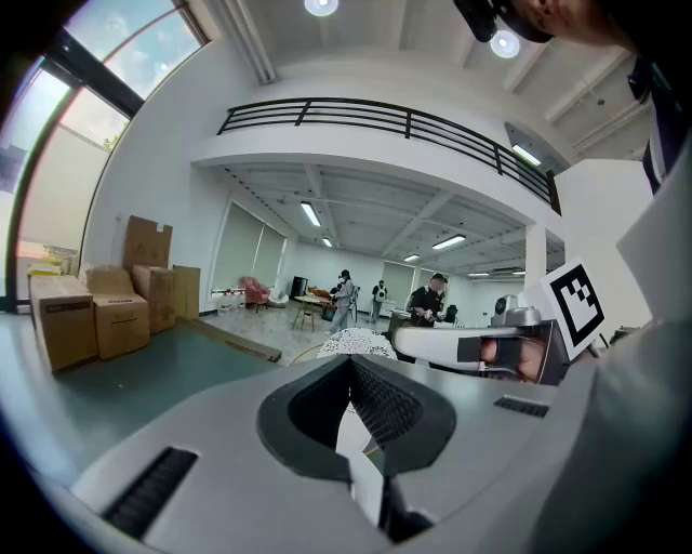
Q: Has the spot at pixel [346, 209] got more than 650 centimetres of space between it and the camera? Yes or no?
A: No
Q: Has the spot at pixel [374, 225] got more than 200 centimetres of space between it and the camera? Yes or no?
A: Yes
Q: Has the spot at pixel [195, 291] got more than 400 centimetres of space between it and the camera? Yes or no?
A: No
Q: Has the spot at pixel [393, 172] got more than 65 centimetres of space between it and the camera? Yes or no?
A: Yes
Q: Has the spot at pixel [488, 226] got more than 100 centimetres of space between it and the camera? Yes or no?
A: Yes
